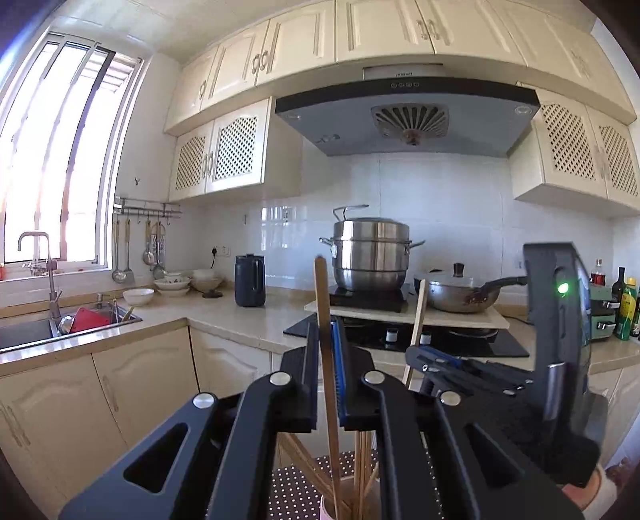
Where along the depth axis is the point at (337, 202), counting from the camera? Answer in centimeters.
It's about 120.0 centimeters away.
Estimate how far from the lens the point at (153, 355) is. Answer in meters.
Around 0.690 meters.
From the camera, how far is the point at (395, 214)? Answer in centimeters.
Depth: 109.5 centimeters.
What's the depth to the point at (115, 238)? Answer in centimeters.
It's 95.8 centimeters away.
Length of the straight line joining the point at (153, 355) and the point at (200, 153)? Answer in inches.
Close to 41.2 inches.
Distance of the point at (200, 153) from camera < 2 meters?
Yes.
